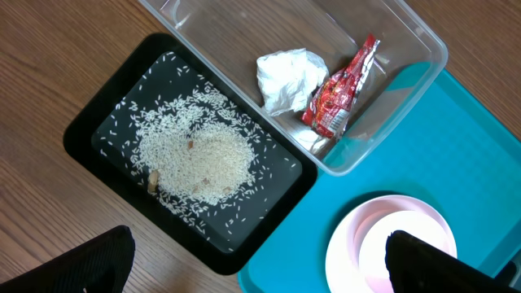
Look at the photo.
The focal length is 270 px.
| lateral correction for the white dish at column 346, row 280 | right: 122 mm |
| Image-frame vertical shift to point the fingers at the white dish at column 346, row 280 | down |
| the red wrapper at column 326, row 114 lateral offset from jaws | right: 83 mm |
| the black tray at column 91, row 126 left or right of hand | left |
| fingers to the black tray at column 91, row 126 forward along the approach axis | 242 mm |
